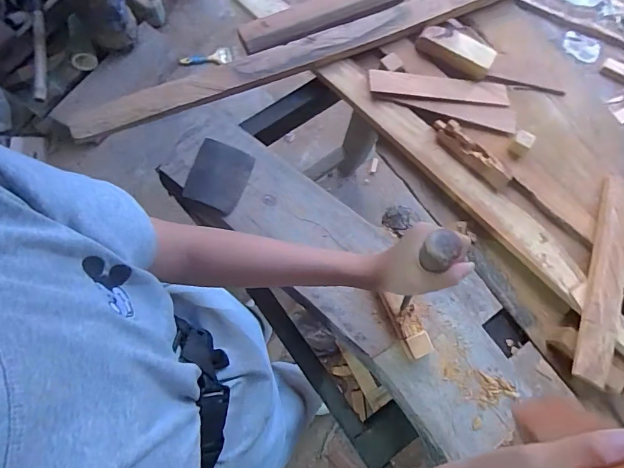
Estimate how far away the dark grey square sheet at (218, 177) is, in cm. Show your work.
Edges: (231, 146), (205, 205)
Physical size ≈ 9.8 cm
Size in pixels = sqrt((231 - 205)^2 + (205 - 146)^2) = 64 px
Focal length ≈ 410 px
Depth = focal length * physical size / size in pixels = 410 * 9.8 / 64 = 62.8 cm
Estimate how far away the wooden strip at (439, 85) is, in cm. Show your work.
Edges: (367, 80), (507, 96)
Physical size ≈ 25.0 cm
Size in pixels = sqrt((507 - 367)^2 + (96 - 80)^2) = 141 px
Depth = focal length * physical size / size in pixels = 410 * 25.0 / 141 = 72.7 cm
